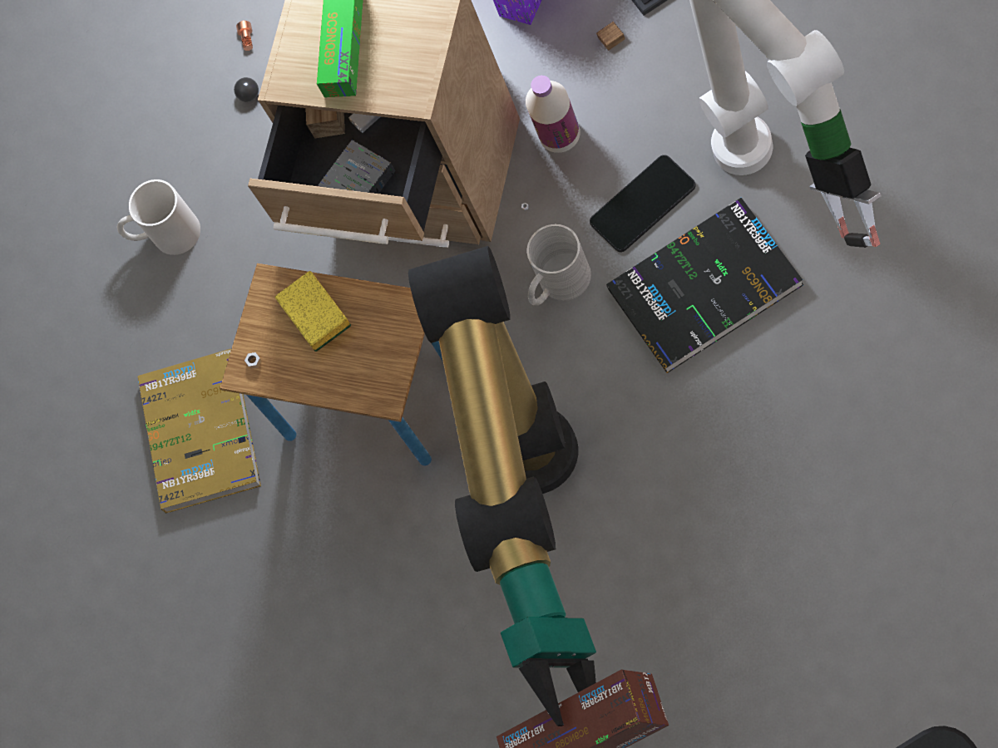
Q1. For this image, determine the depth of the mug located at (161, 218). I need it in cm.
A1. Approximately 354 cm.

Q2. The book located at (197, 433) is how far from the camera? I need it in cm.
A2. Roughly 338 cm.

Q3. does the surface at (259, 366) exceed 700 cm in distance from the camera
A3. No.

